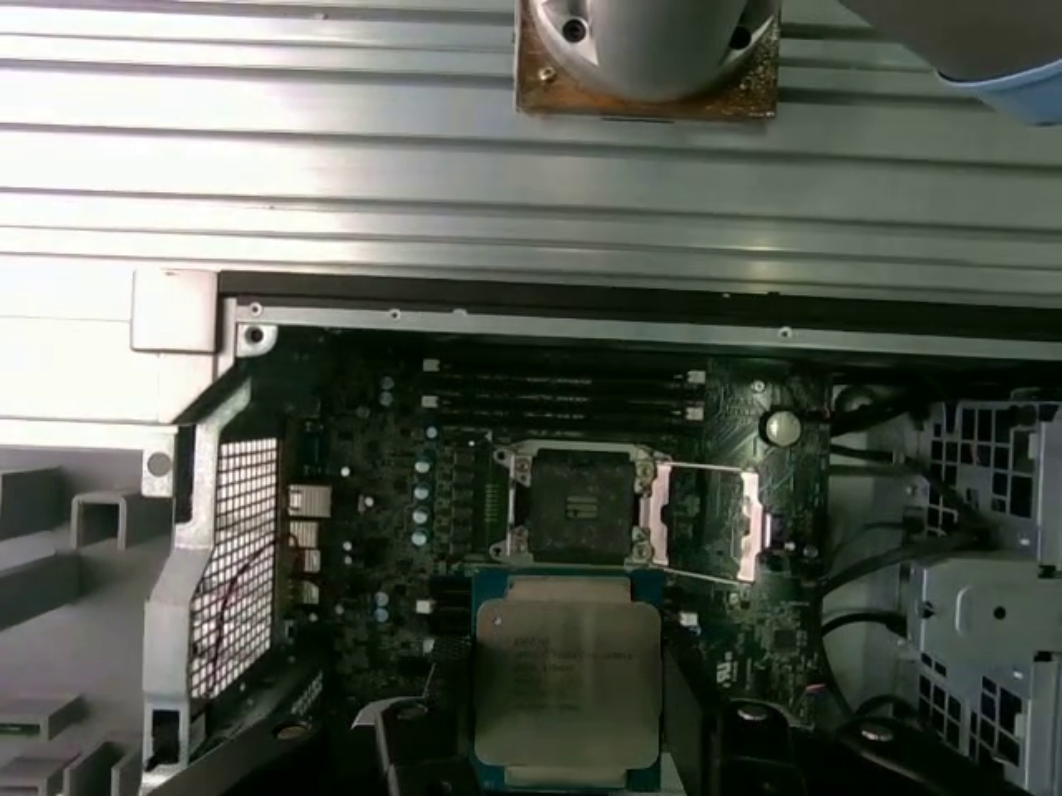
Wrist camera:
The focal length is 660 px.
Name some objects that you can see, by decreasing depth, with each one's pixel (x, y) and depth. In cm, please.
- brown square plate: [543, 87], 39.4 cm
- computer motherboard: [448, 463], 37.9 cm

